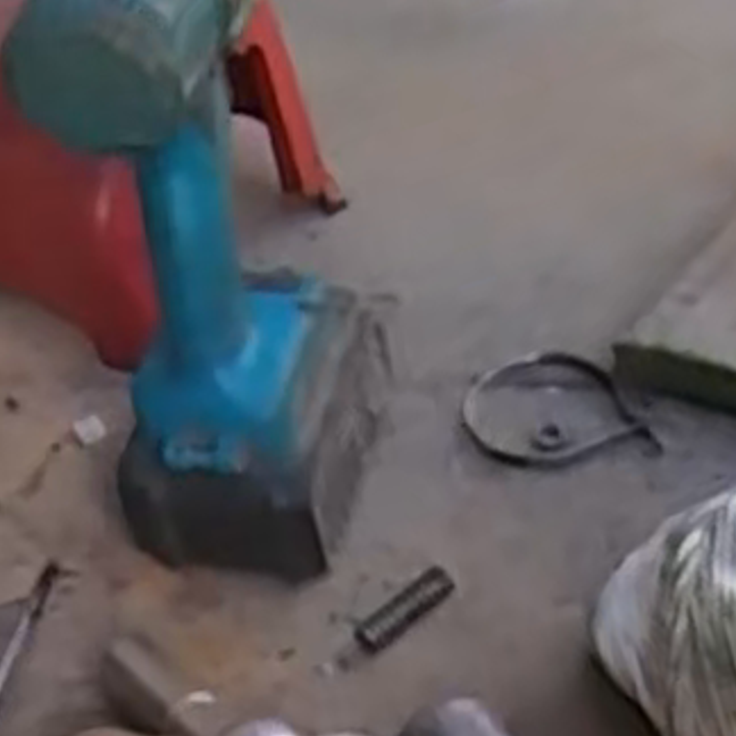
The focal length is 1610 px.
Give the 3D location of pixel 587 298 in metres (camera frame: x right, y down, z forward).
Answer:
(0.090, -0.029, 0.679)

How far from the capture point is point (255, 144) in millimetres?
783

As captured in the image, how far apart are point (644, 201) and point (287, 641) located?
28.4cm

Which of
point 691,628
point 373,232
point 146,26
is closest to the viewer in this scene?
point 146,26

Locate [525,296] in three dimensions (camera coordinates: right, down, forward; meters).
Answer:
(0.066, -0.031, 0.687)

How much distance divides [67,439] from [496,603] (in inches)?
7.71

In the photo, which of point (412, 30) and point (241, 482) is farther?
point (412, 30)

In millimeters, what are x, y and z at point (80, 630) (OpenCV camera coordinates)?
(-105, 95, 587)

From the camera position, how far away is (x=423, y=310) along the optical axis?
0.69 meters

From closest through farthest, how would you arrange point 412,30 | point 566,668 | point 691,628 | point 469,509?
point 691,628
point 566,668
point 469,509
point 412,30

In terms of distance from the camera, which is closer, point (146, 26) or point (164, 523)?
point (146, 26)

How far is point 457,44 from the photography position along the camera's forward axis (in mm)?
863

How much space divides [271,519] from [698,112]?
1.146 feet

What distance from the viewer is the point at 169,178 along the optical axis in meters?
0.50

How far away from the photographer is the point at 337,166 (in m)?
0.80

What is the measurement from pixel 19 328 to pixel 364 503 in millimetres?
195

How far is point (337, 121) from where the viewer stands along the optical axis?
2.655ft

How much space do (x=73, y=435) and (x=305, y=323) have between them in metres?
0.14

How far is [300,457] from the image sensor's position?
555 mm

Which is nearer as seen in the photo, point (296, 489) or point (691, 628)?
point (691, 628)

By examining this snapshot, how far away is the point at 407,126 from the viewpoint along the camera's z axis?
82.5cm

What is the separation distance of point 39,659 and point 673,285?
0.28 m

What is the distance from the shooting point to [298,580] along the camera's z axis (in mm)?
591
